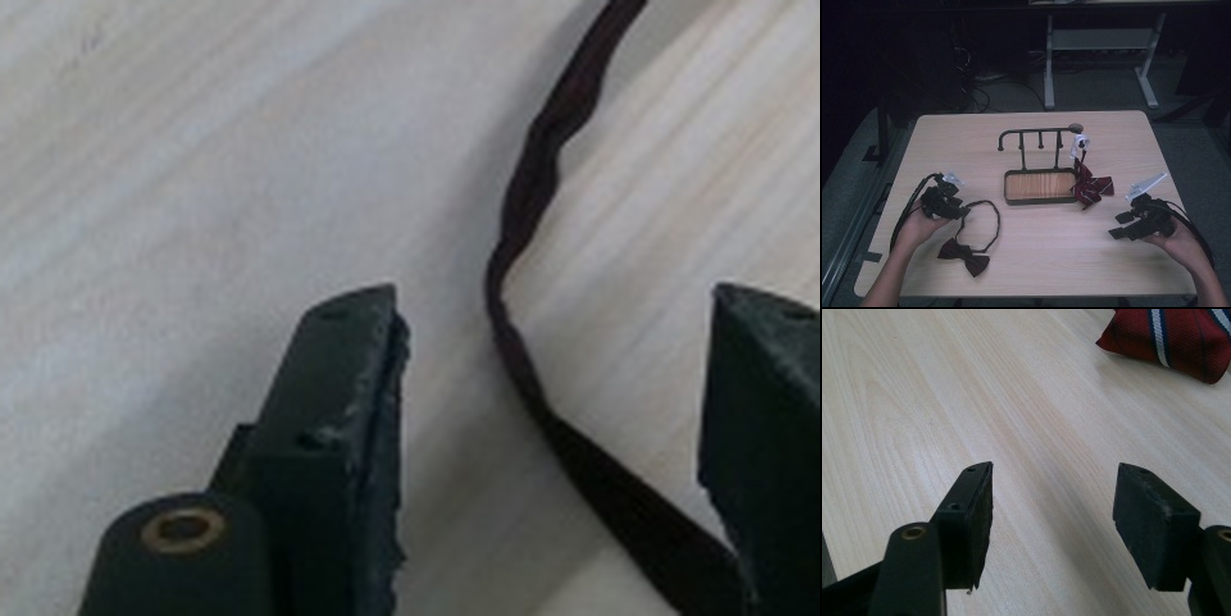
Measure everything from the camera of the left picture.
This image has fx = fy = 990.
Measured from the camera, the point at (598,604) is 12.1 centimeters away.
Going straight from the strap located at (539,189) to the point at (585,221) covers 0.7 centimeters.
The scene depth at the point at (544,357) is 12.7 centimeters.
The camera is separated from the strap located at (539,189) by 12.9 centimeters.
Along the camera's viewing axis, the point at (303,577) is 7.5 centimeters out.
